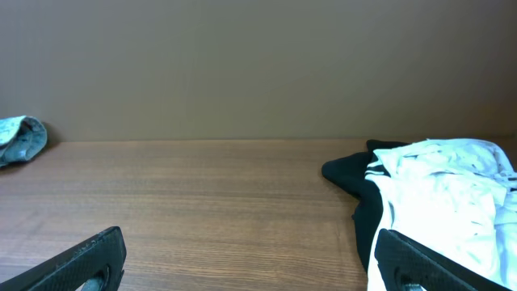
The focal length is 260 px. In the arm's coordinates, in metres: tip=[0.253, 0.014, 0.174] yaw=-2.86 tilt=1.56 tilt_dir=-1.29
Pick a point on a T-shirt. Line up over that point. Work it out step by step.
T-shirt: pixel (440, 198)
Going straight down, the gripper lands: below the image
Gap right in the image ≈ 0.244 m
Gap up in the image ≈ 0.222 m
Image right, in the arm's axes = (cos(yaw), sin(yaw)) = (cos(-2.86), sin(-2.86)) = (-0.961, -0.278)
Image up, in the arm's axes = (-sin(yaw), cos(yaw)) = (0.278, -0.961)
Move = gap right · image right + gap up · image up = 0.244 · (-0.961, -0.278) + 0.222 · (0.278, -0.961) = (-0.173, -0.281) m
New position = tip + move = (0.253, 0.014) + (-0.173, -0.281) = (0.080, -0.267) m
Distance to move = √((-0.173)² + (-0.281)²) = 0.330 m
Lined up to begin with (within 0.02 m)? 0.330 ≥ 0.02, so no
